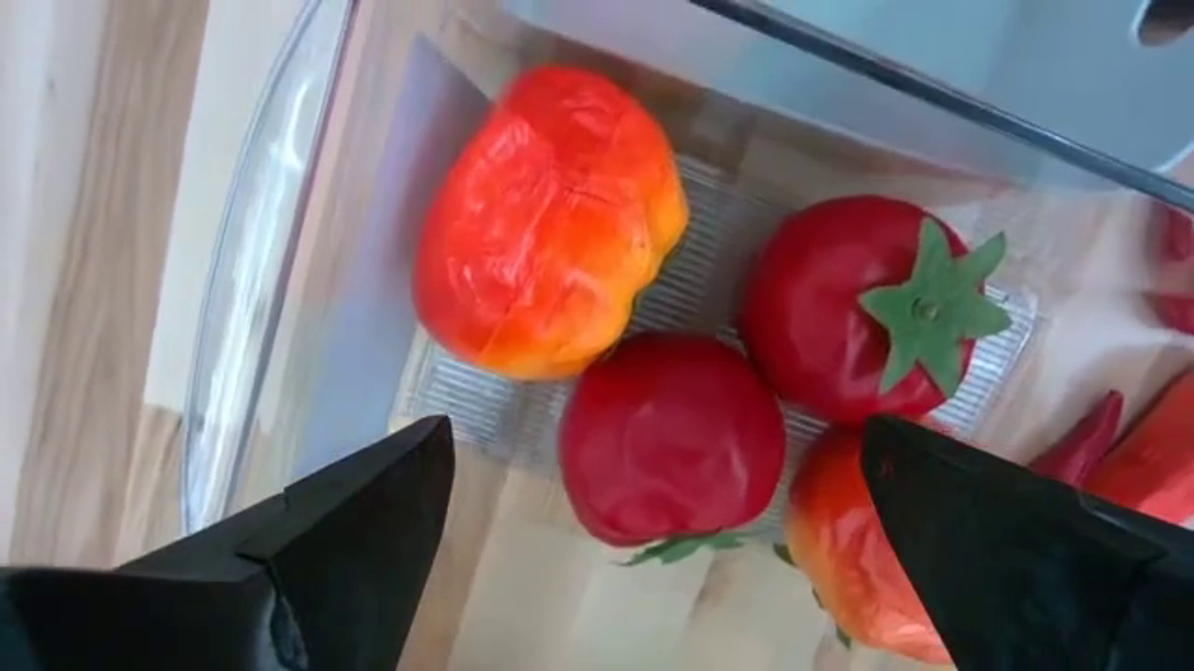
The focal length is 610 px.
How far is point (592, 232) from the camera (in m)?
0.135
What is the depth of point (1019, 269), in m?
0.219
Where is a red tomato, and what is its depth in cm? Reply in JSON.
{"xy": [674, 420], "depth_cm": 15.5}
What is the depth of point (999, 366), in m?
0.227
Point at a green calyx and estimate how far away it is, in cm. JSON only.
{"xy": [935, 314], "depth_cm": 14.7}
